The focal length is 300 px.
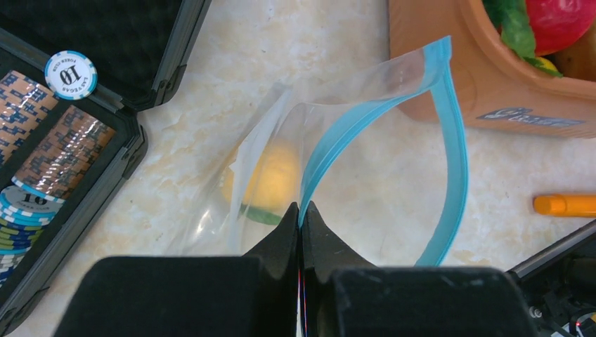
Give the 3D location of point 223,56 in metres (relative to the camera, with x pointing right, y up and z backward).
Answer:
(-0.090, 0.128, -0.345)

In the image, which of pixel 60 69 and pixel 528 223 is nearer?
pixel 60 69

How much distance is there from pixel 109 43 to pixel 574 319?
1.966 feet

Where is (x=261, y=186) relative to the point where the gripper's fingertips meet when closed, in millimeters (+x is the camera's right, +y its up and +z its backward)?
(-42, 1, -161)

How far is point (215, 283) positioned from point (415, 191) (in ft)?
1.214

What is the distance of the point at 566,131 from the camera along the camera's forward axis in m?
0.368

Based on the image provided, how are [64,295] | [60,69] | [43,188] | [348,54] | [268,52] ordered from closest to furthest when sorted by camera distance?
[43,188] < [60,69] < [64,295] < [268,52] < [348,54]

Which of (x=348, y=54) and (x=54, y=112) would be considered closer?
(x=54, y=112)

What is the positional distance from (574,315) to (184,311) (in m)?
0.523

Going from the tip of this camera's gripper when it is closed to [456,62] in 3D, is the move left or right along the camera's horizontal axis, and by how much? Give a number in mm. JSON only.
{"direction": "right", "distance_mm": 131}

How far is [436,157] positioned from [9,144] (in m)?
0.426

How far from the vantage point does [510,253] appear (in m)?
0.387

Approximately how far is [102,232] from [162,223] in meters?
0.054

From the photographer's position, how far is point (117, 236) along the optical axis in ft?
0.959

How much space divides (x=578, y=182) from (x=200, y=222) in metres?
0.515

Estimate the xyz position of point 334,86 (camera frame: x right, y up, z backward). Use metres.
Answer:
(0.039, 0.099, -0.369)

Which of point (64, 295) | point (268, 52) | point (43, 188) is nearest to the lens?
point (43, 188)

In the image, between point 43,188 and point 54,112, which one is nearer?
point 43,188

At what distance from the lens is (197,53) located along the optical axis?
1.111ft

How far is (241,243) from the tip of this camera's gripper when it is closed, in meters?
0.185

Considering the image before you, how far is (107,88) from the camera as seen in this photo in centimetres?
25.7

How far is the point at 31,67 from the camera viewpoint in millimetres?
250

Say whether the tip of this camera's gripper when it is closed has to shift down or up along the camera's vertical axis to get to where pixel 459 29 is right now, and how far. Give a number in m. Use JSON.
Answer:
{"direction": "up", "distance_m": 0.128}

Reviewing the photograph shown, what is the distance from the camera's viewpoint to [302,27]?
373mm

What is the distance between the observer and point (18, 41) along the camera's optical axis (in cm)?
24.8

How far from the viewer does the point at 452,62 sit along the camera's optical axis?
26.0 centimetres

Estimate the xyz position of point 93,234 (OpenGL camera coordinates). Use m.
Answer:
(-0.201, -0.063, -0.289)
